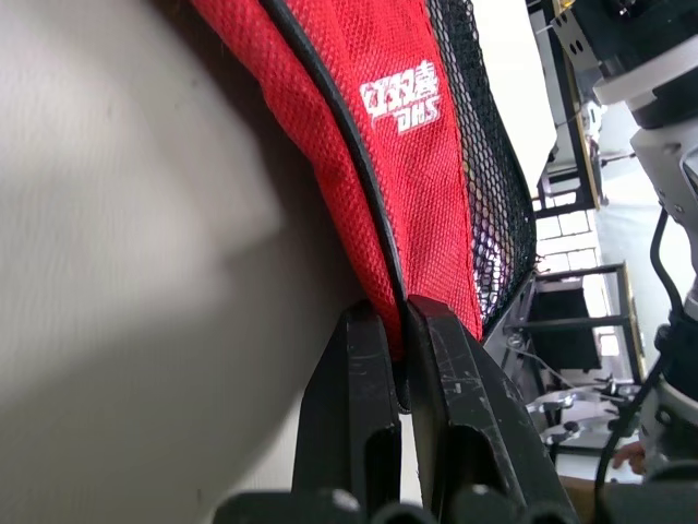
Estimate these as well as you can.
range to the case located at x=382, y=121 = 0.104 metres
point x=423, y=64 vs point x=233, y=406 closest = point x=233, y=406
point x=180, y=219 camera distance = 0.080 metres
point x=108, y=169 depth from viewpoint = 0.071 metres
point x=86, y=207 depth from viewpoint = 0.068 metres
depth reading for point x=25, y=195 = 0.062 metres
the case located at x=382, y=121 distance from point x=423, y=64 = 0.030 metres
